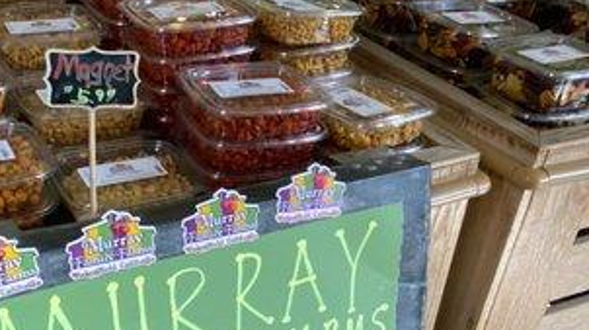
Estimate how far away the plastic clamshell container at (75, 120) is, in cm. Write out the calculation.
Edges: (13, 97), (140, 127)
True size ≈ 19.3 cm
Size in the image = √((140 - 13)² + (127 - 97)²) = 130 px
Focal length ≈ 770 px
Depth = focal length · true size / size in the image = 770 · 19.3 / 130 = 114.3 cm
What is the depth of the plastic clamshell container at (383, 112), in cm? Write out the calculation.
Edges: (326, 109), (434, 110)
True size ≈ 16.6 cm
Size in the image = √((434 - 326)² + (110 - 109)²) = 108 px
Depth = focal length · true size / size in the image = 770 · 16.6 / 108 = 118.4 cm
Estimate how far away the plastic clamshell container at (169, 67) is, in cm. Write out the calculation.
Edges: (139, 59), (255, 51)
True size ≈ 18.6 cm
Size in the image = √((255 - 139)² + (59 - 51)²) = 116 px
Depth = focal length · true size / size in the image = 770 · 18.6 / 116 = 123.5 cm
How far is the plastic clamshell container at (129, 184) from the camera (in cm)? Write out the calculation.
Edges: (58, 190), (189, 167)
True size ≈ 18.1 cm
Size in the image = √((189 - 58)² + (190 - 167)²) = 133 px
Depth = focal length · true size / size in the image = 770 · 18.1 / 133 = 104.8 cm
